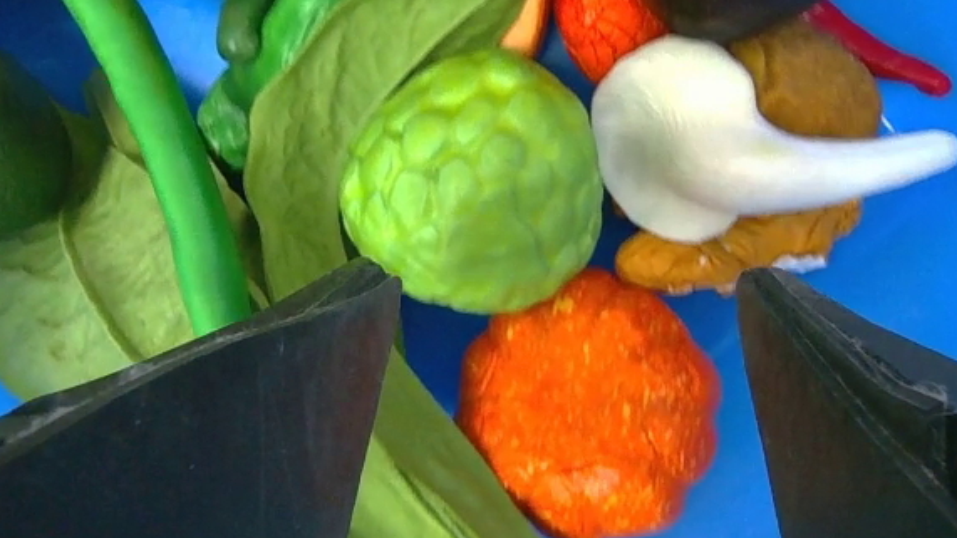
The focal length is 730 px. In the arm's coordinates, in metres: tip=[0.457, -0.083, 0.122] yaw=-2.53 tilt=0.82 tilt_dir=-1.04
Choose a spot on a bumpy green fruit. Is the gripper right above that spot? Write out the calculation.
Bumpy green fruit: at (470, 188)
Where the gripper would land: (552, 243)
Gap right in the image ≈ -0.021 m
Gap up in the image ≈ 0.016 m
Image right, in the arm's axes = (cos(yaw), sin(yaw)) = (cos(-2.53), sin(-2.53)) = (-0.819, -0.574)
Image up, in the arm's axes = (-sin(yaw), cos(yaw)) = (0.574, -0.819)
Move = gap right × image right + gap up × image up = -0.021 × (-0.819, -0.574) + 0.016 × (0.574, -0.819) = (0.026, -0.001) m
New position = tip + move = (0.457, -0.083) + (0.026, -0.001) = (0.483, -0.084) m
Distance to move = √(0.026² + (-0.001)²) = 0.026 m
Lined up (within 0.02 m)? 0.026 ≥ 0.02, so no
